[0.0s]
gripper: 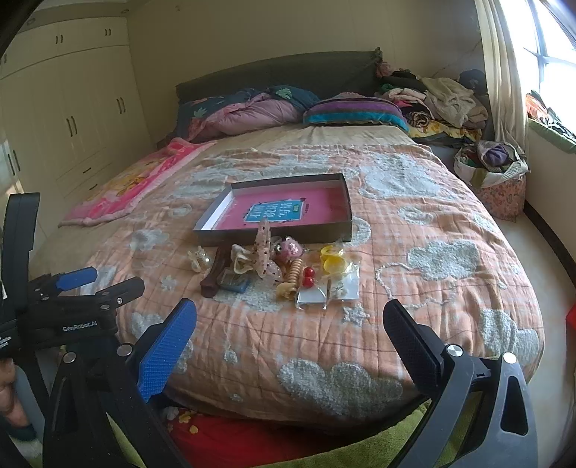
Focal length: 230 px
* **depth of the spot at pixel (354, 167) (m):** 0.66
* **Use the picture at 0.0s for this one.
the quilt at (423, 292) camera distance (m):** 0.28
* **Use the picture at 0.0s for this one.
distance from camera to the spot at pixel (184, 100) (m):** 2.05
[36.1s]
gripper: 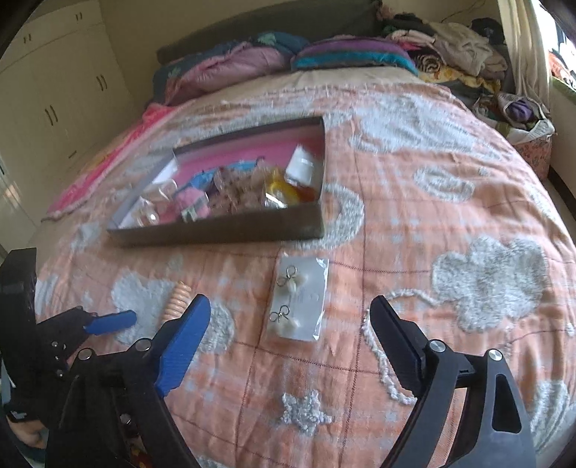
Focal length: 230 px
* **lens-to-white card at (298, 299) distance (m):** 0.16
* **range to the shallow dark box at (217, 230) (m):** 0.21
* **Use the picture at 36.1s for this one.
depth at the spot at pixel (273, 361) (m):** 0.15
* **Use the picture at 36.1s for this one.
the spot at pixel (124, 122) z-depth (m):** 2.01
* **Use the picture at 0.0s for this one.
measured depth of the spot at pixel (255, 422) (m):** 0.27
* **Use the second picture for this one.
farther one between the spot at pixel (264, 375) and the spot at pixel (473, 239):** spot at pixel (473, 239)
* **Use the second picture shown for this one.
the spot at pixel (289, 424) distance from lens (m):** 0.11
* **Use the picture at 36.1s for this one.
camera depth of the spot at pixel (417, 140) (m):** 0.29
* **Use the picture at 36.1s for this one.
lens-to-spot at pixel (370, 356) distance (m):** 0.13
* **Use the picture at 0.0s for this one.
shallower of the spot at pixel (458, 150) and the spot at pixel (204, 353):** spot at pixel (204, 353)
